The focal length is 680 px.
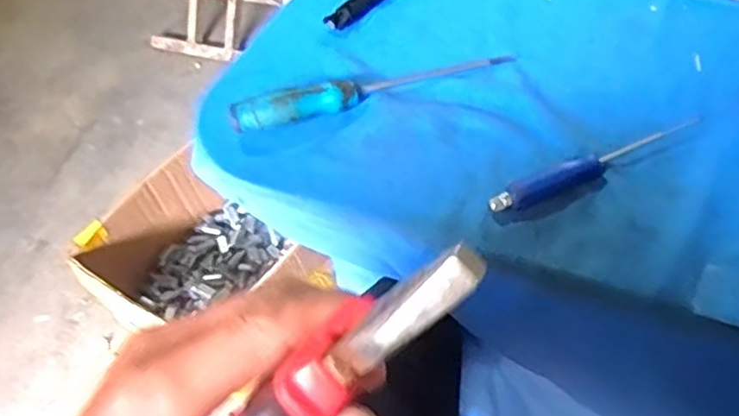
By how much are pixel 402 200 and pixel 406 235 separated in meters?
0.028

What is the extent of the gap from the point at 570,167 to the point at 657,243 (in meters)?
0.088

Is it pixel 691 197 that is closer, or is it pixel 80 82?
pixel 691 197

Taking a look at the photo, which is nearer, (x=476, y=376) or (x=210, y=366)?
(x=210, y=366)

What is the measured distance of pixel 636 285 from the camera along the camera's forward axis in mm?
444

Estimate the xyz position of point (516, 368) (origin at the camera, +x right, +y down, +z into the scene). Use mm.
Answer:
(149, 162, 674)

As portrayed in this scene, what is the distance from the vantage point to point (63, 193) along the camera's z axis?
1.506 m

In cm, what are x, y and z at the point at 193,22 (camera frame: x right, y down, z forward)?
(-40.2, -43.4, 166.8)

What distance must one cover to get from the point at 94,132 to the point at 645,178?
136.4 centimetres

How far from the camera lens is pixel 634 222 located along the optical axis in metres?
0.474

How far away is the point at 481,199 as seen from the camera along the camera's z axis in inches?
20.12

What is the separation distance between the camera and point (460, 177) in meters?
0.527

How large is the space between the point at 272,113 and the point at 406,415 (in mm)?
273

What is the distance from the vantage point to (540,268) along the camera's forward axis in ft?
1.511

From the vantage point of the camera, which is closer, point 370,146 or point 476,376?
point 370,146

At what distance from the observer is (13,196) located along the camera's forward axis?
4.929 feet

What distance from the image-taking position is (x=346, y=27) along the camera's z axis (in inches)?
25.84

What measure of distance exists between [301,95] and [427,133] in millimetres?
109

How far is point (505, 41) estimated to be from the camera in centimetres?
61.9

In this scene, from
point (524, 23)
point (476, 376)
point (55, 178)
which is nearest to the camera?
point (524, 23)

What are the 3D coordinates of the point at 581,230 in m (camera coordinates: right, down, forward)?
(0.154, 0.016, 0.479)

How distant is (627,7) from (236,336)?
1.789ft

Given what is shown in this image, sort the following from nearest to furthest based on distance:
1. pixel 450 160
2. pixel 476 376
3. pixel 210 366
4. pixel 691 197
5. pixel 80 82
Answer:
pixel 210 366 → pixel 691 197 → pixel 450 160 → pixel 476 376 → pixel 80 82
